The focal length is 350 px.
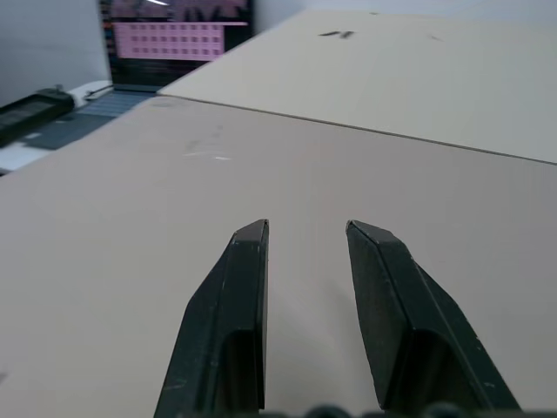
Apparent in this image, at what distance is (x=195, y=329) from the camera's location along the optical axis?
6.3 centimetres

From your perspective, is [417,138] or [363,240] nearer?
[363,240]

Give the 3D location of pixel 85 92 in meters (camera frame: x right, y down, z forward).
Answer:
(-0.437, -0.265, 0.765)

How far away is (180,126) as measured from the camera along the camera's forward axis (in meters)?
0.257

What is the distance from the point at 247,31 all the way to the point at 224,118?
457 millimetres

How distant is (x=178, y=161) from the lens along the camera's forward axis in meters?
0.219

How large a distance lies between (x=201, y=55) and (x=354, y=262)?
70.7 centimetres

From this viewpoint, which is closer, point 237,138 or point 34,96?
point 237,138

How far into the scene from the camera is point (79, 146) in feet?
0.765

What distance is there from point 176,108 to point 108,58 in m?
0.605

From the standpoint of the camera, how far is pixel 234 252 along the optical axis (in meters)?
0.075

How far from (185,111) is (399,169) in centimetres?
17.4

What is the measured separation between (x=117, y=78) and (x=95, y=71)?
0.111m

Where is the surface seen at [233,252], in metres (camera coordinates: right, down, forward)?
(-0.010, 0.009, 0.076)

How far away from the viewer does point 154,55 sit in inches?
28.34

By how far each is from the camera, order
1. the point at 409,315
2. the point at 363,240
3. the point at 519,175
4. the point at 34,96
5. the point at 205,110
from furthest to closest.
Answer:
the point at 34,96
the point at 205,110
the point at 519,175
the point at 363,240
the point at 409,315

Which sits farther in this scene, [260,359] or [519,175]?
[519,175]

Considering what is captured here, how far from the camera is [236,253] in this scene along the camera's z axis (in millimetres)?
75

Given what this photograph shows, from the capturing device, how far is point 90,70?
2.712ft

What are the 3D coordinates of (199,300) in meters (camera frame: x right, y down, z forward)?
(-0.016, 0.018, 0.068)

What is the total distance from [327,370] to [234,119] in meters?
0.223

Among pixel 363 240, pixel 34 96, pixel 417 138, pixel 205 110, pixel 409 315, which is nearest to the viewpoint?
pixel 409 315

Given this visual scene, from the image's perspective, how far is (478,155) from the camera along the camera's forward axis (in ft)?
0.715
